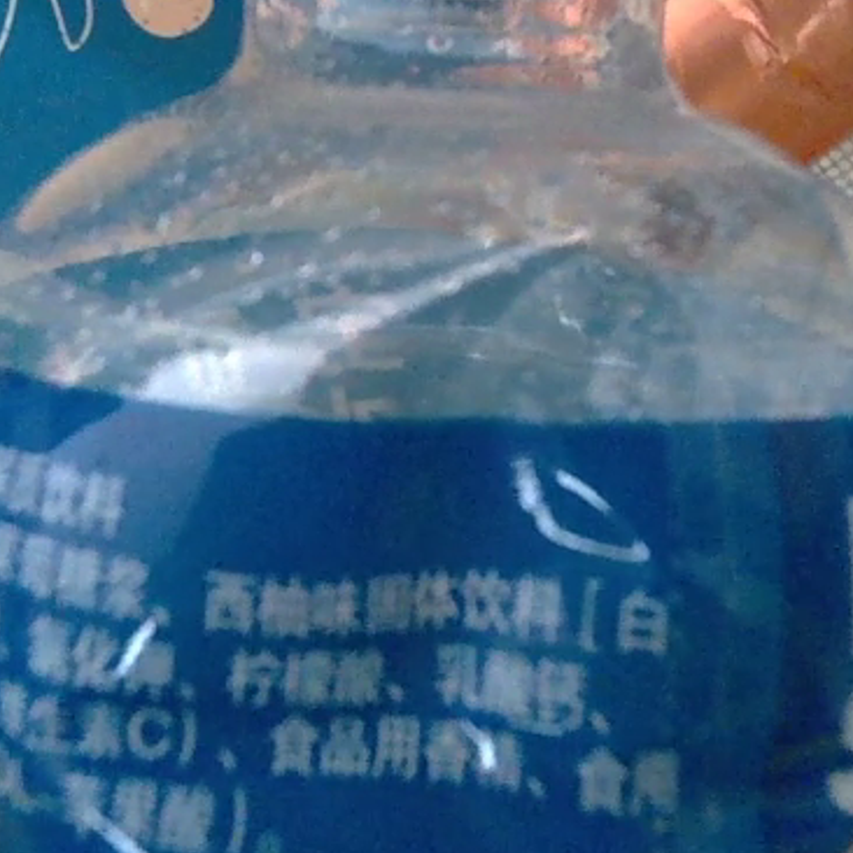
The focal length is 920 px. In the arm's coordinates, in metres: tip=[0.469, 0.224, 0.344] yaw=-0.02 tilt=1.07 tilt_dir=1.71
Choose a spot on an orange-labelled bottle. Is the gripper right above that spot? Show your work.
Orange-labelled bottle: pixel (798, 31)
Spot straight below the gripper: (409, 683)
Gap right in the image ≈ 0.058 m
Gap up in the image ≈ 0.093 m
Image right, in the arm's axes = (cos(yaw), sin(yaw)) = (cos(-0.02), sin(-0.02)) = (1.000, -0.020)
Image up, in the arm's axes = (-sin(yaw), cos(yaw)) = (0.020, 1.000)
Move = gap right × image right + gap up × image up = 0.058 × (1.000, -0.020) + 0.093 × (0.020, 1.000) = (0.060, 0.092) m
Goal = tip + move = (0.469, 0.224) + (0.060, 0.092) = (0.529, 0.316) m
Distance to move = √(0.060² + 0.092²) = 0.110 m
Lined up (within 0.02 m)? 0.110 ≥ 0.02, so no
